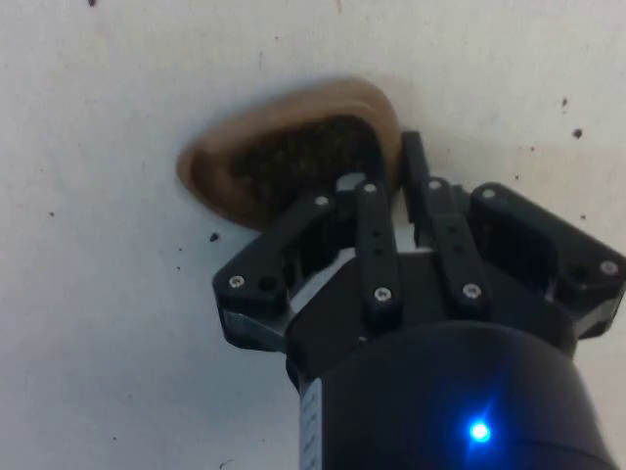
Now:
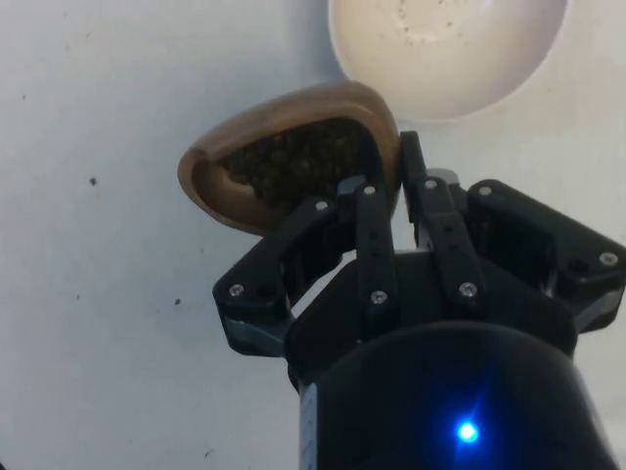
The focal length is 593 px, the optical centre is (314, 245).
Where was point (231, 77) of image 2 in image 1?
out of view
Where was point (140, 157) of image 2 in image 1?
out of view
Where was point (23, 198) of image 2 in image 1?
out of view
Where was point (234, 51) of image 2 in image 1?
out of view
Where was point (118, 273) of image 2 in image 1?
[122, 179]
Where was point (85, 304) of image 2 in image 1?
[62, 227]
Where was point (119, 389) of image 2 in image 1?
[105, 365]
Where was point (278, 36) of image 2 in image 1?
out of view
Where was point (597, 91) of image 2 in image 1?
out of view
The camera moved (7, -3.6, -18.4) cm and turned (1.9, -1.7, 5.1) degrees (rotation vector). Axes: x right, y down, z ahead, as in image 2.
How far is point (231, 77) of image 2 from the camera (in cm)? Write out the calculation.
Match in image 1: out of view, so can't triangulate
Depth: about 37.2 cm
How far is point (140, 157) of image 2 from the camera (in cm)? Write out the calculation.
Match in image 1: out of view, so can't triangulate
Depth: about 40.7 cm
